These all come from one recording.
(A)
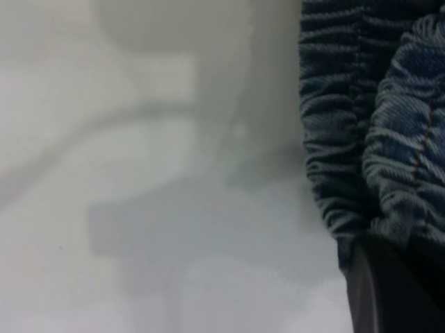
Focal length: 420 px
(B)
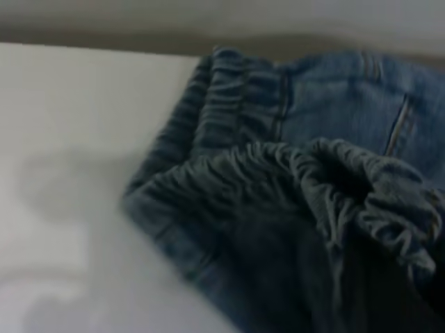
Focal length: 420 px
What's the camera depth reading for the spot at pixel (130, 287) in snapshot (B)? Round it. Roughly 12 inches from the viewpoint.
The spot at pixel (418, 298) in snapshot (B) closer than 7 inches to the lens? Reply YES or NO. YES
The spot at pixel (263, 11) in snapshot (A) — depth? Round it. 9 inches from the camera.
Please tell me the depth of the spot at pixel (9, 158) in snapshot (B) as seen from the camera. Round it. 11 inches or so.
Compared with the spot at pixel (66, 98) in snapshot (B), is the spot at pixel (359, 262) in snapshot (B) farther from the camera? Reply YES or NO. NO
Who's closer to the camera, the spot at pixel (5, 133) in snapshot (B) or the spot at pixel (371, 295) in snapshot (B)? the spot at pixel (371, 295) in snapshot (B)
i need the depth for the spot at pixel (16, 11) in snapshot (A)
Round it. Around 9 inches.
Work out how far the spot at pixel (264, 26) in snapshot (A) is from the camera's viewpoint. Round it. About 9 inches from the camera.
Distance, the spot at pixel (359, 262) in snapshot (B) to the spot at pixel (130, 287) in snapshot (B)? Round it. Approximately 9 inches.
